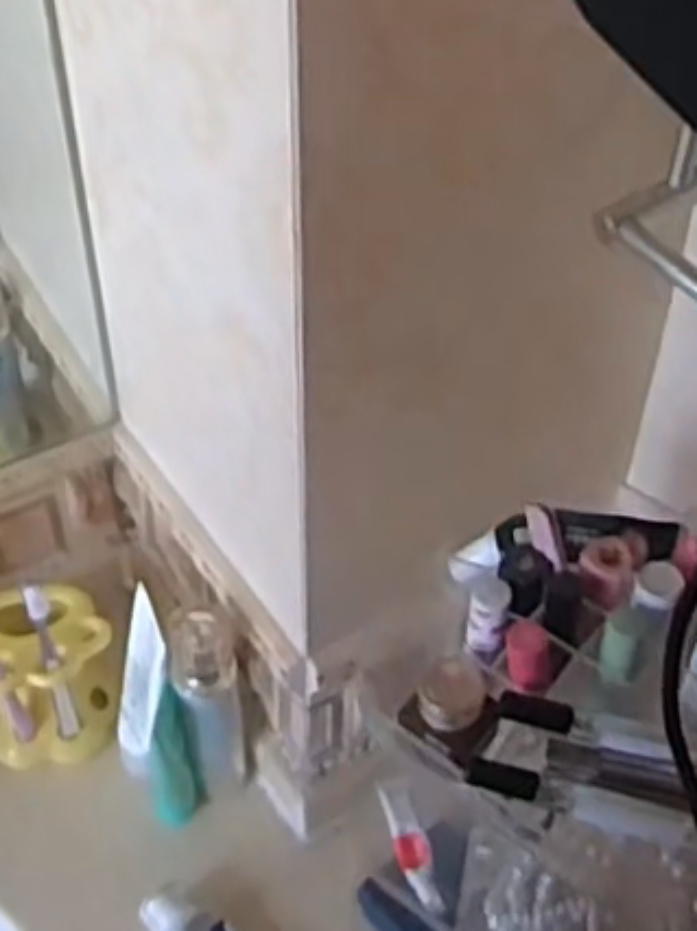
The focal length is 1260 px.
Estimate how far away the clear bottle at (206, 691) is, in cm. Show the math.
Edges: (195, 607), (218, 795)
Actual span: about 12.7 cm
Span in pixels = sqrt((218 - 195)^2 + (795 - 607)^2) = 189 px
Depth = focal length * actual span / span in pixels = 1260 * 12.7 / 189 = 84.7 cm
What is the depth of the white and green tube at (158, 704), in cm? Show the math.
Edges: (134, 590), (191, 818)
Actual span: about 15.9 cm
Span in pixels = sqrt((191 - 134)^2 + (818 - 590)^2) = 235 px
Depth = focal length * actual span / span in pixels = 1260 * 15.9 / 235 = 85.3 cm
